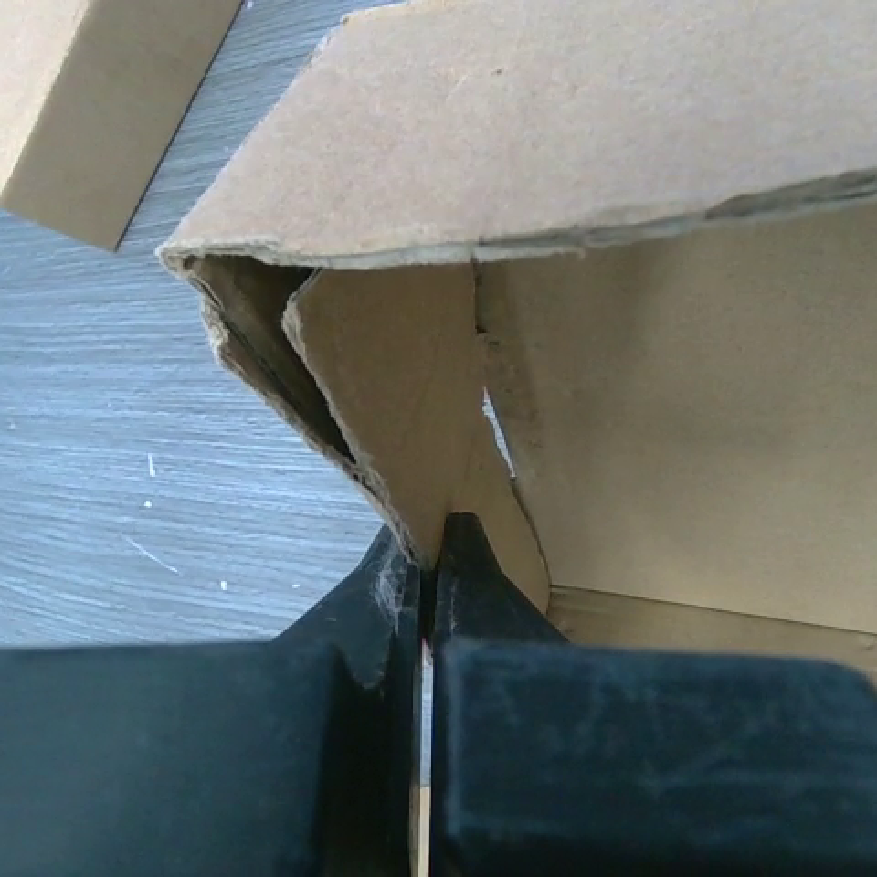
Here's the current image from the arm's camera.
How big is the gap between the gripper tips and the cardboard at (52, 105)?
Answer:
approx 24.9 cm
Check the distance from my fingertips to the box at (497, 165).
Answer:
9.3 cm, roughly.
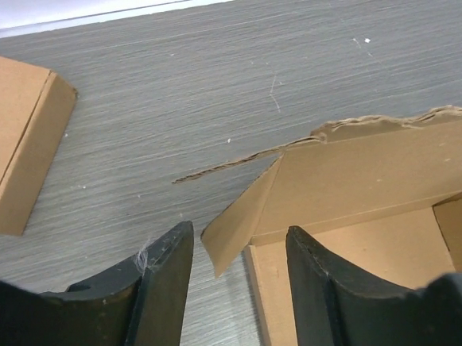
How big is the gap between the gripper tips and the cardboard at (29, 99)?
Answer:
approx 30.6 cm
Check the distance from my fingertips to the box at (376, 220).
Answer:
30.0 cm, roughly.
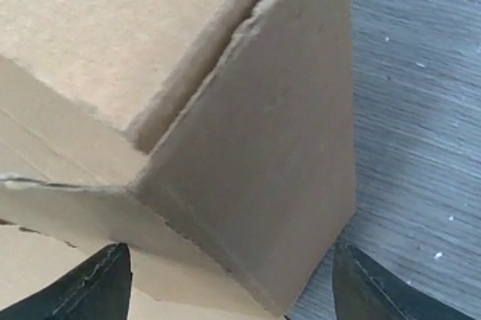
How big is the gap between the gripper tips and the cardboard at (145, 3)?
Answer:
approx 7.7 cm
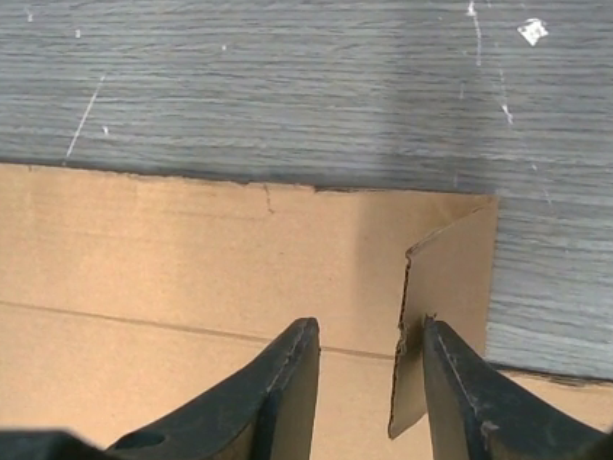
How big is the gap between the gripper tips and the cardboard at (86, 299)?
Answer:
approx 13.8 cm
